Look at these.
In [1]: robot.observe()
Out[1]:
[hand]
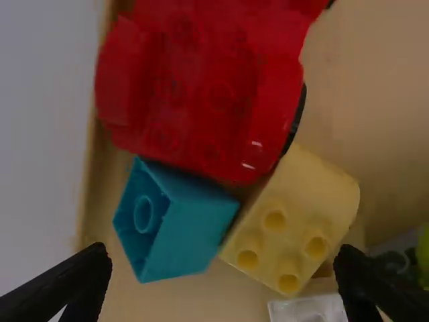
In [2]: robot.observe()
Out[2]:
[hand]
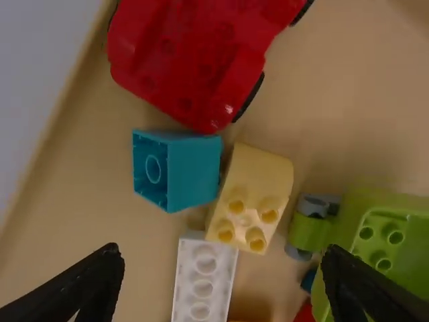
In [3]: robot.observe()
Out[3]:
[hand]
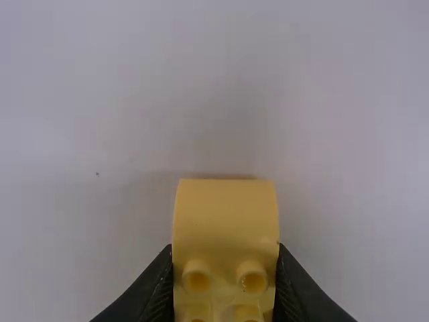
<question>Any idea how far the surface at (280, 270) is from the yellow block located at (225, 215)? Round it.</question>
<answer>They're about 1 in apart.</answer>
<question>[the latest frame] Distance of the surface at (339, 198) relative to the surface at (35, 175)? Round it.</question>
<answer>That's roughly 5 in.</answer>
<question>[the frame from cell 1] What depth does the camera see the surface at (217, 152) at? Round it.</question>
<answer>Maybe 3 in.</answer>
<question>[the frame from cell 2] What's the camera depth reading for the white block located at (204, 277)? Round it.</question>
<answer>The camera is 6 in from the white block located at (204, 277).</answer>
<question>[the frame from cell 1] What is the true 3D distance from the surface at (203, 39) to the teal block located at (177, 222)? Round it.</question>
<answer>It's about 2 in.</answer>
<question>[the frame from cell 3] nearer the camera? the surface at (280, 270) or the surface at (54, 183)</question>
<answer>The surface at (280, 270) is nearer.</answer>
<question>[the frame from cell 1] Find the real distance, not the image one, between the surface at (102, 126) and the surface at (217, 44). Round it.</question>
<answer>Around 2 in, point to point.</answer>
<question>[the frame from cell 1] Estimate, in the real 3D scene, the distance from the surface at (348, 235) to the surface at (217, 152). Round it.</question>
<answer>That's roughly 3 in.</answer>
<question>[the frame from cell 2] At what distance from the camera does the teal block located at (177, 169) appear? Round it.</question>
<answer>The depth is 4 in.</answer>
